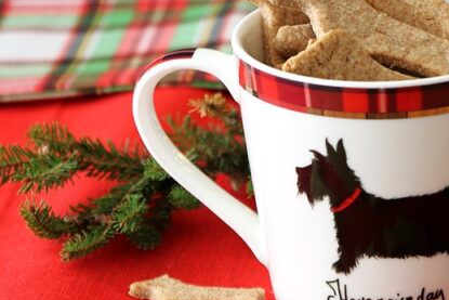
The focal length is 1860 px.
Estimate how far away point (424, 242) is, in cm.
53.3
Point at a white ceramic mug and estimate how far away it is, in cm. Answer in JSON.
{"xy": [375, 182], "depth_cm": 52.5}
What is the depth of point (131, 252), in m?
0.60
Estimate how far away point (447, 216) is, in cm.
53.3
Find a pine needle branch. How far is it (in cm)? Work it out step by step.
Pixel: (124, 179)
Endpoints: (22, 205), (243, 147)
Apparent span = sqrt((243 - 22)^2 + (205 - 147)^2) = 228 px
Actual span: about 7.7 cm
Depth = focal length * actual span / apparent span = 1860 * 7.7 / 228 = 62.8 cm
